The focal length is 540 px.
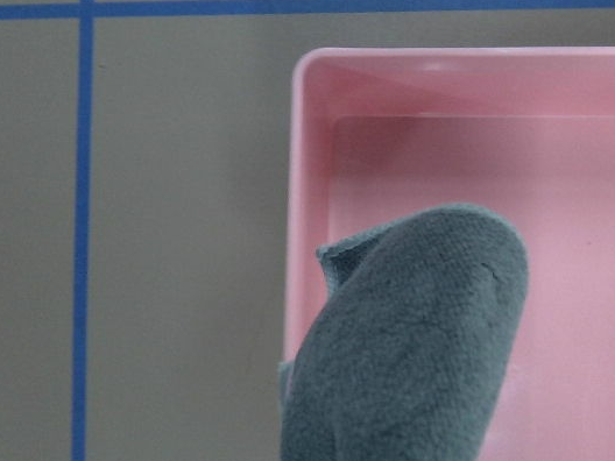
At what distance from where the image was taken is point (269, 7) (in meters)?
0.365

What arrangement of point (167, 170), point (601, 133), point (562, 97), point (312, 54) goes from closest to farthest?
point (312, 54) → point (562, 97) → point (601, 133) → point (167, 170)

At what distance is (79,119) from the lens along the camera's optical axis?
0.383 m

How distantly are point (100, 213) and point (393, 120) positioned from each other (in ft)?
0.695

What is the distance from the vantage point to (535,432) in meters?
0.345

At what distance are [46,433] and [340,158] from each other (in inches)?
11.39

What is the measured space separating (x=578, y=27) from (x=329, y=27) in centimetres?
16.1

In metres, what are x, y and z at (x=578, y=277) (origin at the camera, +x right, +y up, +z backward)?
(0.175, -0.030, -0.339)

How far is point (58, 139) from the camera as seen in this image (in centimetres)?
38.6

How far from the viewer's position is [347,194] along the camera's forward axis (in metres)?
0.358

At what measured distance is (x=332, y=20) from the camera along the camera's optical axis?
361 mm

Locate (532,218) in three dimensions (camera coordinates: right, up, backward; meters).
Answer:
(0.146, 0.008, -0.343)

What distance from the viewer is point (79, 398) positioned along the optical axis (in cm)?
38.8

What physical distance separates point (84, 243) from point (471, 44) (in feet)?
0.973

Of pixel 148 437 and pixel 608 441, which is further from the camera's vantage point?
pixel 148 437

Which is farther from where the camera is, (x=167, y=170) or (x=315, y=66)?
(x=167, y=170)

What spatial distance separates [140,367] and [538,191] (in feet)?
0.973

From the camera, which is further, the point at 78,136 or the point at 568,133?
the point at 78,136

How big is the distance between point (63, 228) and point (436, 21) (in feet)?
0.958

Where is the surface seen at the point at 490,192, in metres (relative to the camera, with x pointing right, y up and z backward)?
(0.120, 0.025, -0.346)

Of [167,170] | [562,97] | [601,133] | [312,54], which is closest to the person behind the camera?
[312,54]

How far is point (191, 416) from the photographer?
37.9 cm

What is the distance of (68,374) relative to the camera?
15.32 inches
